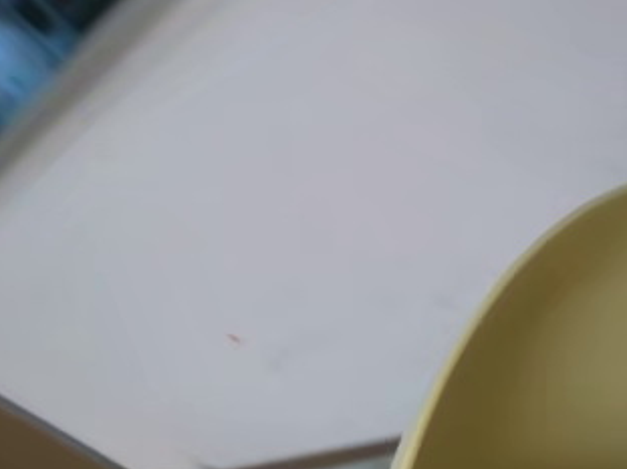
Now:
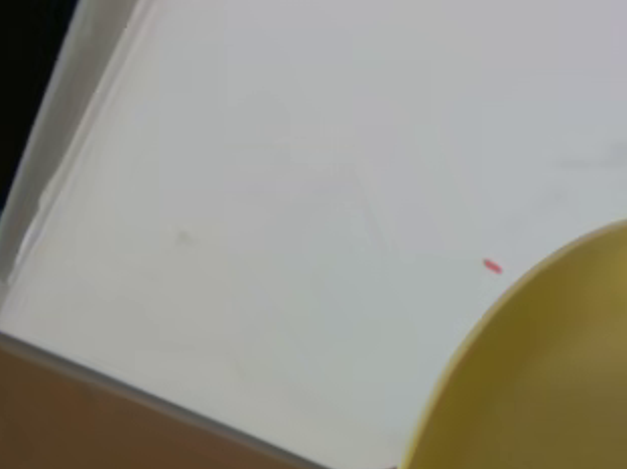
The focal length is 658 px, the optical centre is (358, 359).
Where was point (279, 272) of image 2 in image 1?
[100, 318]
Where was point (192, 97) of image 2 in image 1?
[54, 208]
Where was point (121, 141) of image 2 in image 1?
[4, 220]
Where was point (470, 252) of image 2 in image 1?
[220, 327]
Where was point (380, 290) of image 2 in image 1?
[167, 341]
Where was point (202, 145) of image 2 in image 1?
[57, 234]
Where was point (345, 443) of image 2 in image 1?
[145, 451]
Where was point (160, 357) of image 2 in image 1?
[5, 362]
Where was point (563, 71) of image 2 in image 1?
[256, 244]
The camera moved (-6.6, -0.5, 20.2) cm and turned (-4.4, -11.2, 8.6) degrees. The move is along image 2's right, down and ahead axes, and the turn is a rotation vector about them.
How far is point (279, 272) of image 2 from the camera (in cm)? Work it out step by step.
Same point in image 1: (100, 318)
Lens distortion: small
Corrected for the turn = (100, 318) rotated by (4.4, 11.2, -8.6) degrees = (231, 299)
Parallax in x = 231 − 279 = -48 px
Pixels from centre = 231 − 358 = -127 px
Depth = (focal length × move right − pixels from centre × move ahead) ÷ parallax = (658 × (-6.6) − (-127) × 20.2) ÷ (-48) = (-4342.8 − (-2565.4)) ÷ (-48) = -1777.4 ÷ (-48) = 37.0 cm
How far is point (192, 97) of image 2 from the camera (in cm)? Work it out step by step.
Same point in image 1: (54, 208)
Lens distortion: small
Corrected for the turn = (54, 208) rotated by (4.4, 11.2, -8.6) degrees = (173, 202)
Parallax in y = 202 − 97 = 105 px
Pixels from centre = 202 − 359 = -157 px
Depth = (focal length × move down − pixels from centre × move ahead) ÷ parallax = (658 × (-0.5) − (-157) × 20.2) ÷ 105 = (-329 − (-3171.4)) ÷ 105 = 2842.4 ÷ 105 = 27.1 cm
